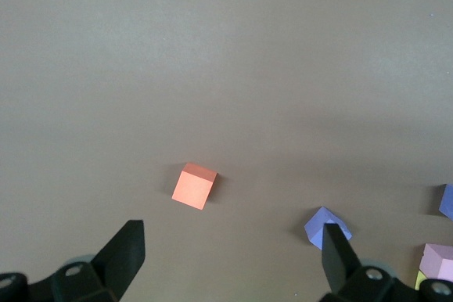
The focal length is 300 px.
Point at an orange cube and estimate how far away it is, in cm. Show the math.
Pixel: (195, 182)
Edge pixels: (187, 204), (201, 166)
Size in the image = sqrt((201 - 187)^2 + (204 - 166)^2) = 40 px
Real size ≈ 7.7 cm
Depth = focal length * real size / size in the image = 300 * 7.7 / 40 = 57.8 cm
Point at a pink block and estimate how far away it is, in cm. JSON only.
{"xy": [442, 263], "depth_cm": 59.4}
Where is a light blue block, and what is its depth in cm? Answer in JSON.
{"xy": [324, 216], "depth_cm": 60.3}
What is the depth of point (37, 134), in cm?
60.6
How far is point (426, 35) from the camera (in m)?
0.577
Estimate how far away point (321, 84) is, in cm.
59.2
